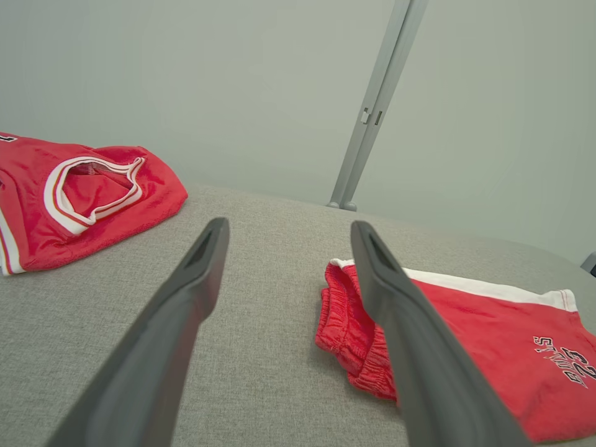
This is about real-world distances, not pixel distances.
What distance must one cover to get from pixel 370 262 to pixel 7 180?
1.072 ft

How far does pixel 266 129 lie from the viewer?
2.305ft

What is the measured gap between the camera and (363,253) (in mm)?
92

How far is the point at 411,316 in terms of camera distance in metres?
0.072

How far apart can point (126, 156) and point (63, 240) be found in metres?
0.160

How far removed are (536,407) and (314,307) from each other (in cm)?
18.8

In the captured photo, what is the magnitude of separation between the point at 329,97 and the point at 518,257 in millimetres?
483

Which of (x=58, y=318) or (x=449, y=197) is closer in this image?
(x=58, y=318)

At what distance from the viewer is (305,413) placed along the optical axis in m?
0.210

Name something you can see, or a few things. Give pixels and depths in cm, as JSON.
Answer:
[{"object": "jersey", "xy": [65, 192], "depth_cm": 30.1}]

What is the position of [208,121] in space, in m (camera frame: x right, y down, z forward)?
(-0.207, -0.234, 0.677)

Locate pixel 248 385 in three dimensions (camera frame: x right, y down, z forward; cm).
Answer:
(-3.5, 11.5, 21.3)

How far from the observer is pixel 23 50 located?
0.554m

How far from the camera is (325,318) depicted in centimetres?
25.3

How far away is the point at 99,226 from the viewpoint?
0.283 metres

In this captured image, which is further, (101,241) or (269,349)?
(101,241)

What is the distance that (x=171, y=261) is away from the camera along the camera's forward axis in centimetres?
28.6

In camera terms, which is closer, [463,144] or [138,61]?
[138,61]
